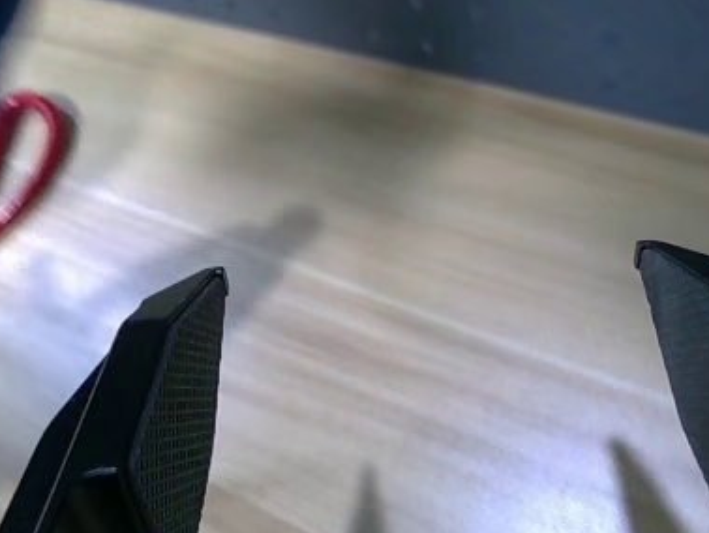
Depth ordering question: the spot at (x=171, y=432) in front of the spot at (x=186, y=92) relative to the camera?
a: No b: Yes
b
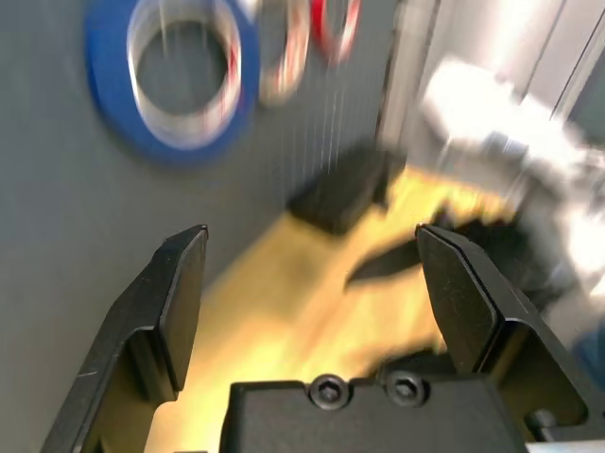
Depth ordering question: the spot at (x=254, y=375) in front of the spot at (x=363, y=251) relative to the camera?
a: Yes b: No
a
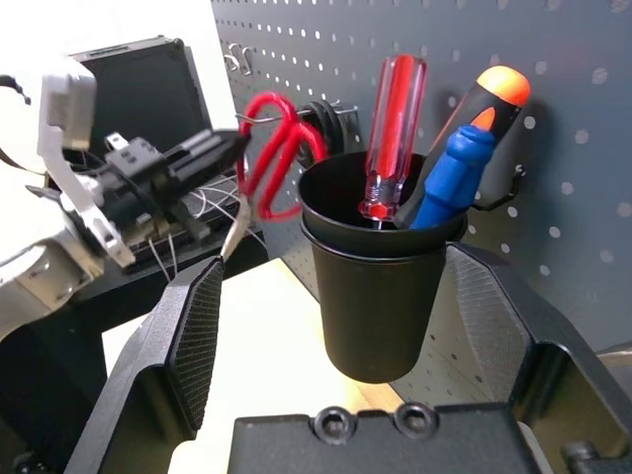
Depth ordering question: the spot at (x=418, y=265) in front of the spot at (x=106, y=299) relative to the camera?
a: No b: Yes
b
